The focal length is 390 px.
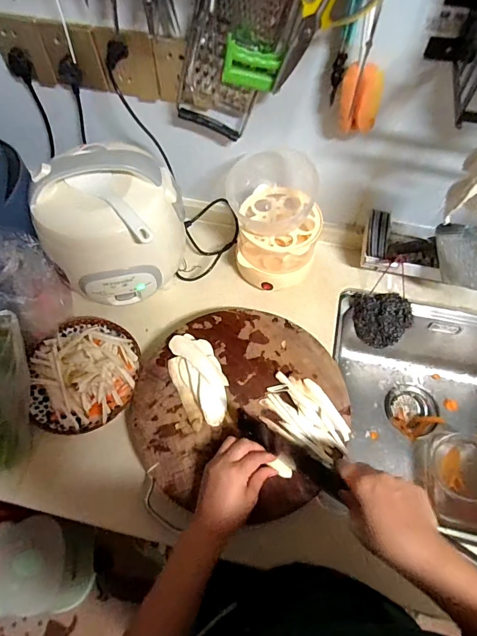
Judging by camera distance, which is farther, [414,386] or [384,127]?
[414,386]

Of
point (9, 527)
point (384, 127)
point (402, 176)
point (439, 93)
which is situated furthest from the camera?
point (9, 527)

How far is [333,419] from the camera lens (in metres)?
0.564

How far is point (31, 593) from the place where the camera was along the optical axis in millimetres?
1048

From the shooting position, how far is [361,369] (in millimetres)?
875

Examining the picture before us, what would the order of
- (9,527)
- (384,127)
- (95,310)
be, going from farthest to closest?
(9,527)
(95,310)
(384,127)

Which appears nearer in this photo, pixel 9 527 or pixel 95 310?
pixel 95 310

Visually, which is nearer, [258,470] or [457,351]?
[258,470]

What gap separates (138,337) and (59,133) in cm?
40.1

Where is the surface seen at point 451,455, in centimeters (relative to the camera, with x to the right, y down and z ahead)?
(40.7, 26.2, 74.2)

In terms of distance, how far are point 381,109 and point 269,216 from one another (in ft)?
0.736

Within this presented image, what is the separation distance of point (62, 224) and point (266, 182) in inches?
13.30

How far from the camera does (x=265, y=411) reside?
58.2 cm

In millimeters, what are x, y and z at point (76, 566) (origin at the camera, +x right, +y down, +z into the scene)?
(-469, 718, 1123)

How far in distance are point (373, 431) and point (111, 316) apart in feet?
1.890

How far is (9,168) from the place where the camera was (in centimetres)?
62.3

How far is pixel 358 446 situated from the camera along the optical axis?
0.795m

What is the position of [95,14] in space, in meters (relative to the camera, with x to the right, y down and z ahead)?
(-0.195, -0.412, 0.528)

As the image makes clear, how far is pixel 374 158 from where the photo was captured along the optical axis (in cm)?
62.5

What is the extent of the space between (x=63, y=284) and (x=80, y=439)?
25.6cm

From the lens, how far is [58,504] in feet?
1.876

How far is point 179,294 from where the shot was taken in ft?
2.458

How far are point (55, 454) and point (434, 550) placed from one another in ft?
1.675
